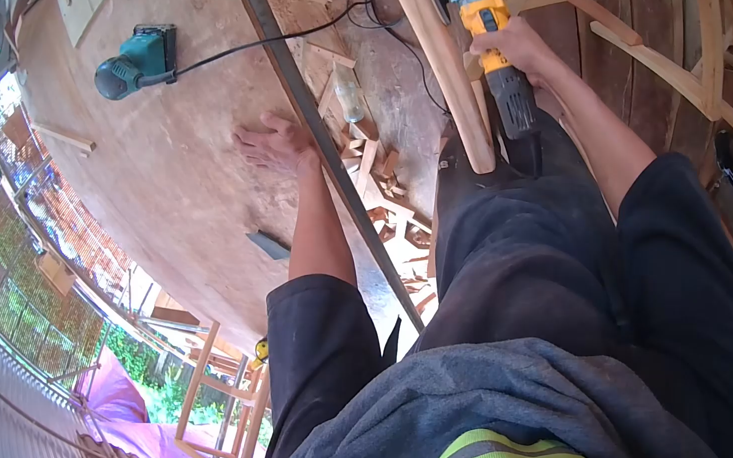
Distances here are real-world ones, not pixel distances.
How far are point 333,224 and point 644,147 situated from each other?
16.01 inches

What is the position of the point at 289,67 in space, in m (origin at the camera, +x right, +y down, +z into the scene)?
(-0.129, -0.257, 0.434)

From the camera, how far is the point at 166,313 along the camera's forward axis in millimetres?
2346

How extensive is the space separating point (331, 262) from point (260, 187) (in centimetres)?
31.7

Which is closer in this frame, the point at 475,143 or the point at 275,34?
the point at 275,34

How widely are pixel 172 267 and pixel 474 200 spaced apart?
107.1 cm

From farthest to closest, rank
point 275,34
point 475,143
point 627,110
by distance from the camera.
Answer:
point 627,110 → point 475,143 → point 275,34

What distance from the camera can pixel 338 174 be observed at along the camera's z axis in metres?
0.566

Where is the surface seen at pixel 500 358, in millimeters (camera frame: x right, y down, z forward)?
(65, 66, 134)

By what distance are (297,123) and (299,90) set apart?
6.5cm

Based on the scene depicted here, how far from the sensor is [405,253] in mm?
1736

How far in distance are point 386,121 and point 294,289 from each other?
1055 mm

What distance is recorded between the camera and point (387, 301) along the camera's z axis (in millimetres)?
846

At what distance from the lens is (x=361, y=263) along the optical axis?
2.377 ft

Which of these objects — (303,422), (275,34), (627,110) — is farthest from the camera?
(627,110)

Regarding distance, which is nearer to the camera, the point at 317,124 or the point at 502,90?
the point at 502,90

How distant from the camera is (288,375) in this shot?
274 millimetres

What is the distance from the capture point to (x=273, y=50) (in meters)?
0.392

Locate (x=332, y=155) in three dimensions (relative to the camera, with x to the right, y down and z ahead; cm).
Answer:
(-6.4, -13.3, 54.8)

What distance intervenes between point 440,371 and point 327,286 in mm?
203

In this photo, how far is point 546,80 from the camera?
299mm

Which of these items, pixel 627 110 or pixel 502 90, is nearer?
pixel 502 90

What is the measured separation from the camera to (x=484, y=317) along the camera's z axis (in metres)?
0.252
